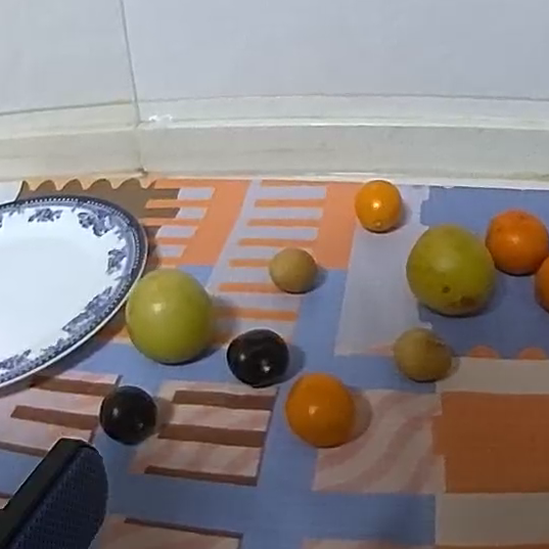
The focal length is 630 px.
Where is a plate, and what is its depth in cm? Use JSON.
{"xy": [19, 282], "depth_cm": 38.3}
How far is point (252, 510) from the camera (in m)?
0.25
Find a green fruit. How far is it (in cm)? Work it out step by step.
Location: (422, 356)
Edges: (400, 334), (443, 378)
Size in the image = √((443 − 400)² + (378 − 334)²) = 62 px
Real size ≈ 3.0 cm
Depth = focal length × real size ÷ size in the image = 630 × 3.0 ÷ 62 = 30.5 cm
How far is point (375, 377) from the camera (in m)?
0.32
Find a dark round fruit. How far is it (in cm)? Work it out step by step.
Location: (258, 356)
Edges: (226, 358), (288, 358)
Size in the image = 288 − 226 = 62 px
Real size ≈ 3.1 cm
Depth = focal length × real size ÷ size in the image = 630 × 3.1 ÷ 62 = 31.5 cm
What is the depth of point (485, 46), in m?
0.46
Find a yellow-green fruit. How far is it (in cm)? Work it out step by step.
Location: (167, 310)
Edges: (168, 269), (168, 363)
Size in the image = 363 − 269 = 94 px
Real size ≈ 4.9 cm
Depth = focal length × real size ÷ size in the image = 630 × 4.9 ÷ 94 = 32.8 cm
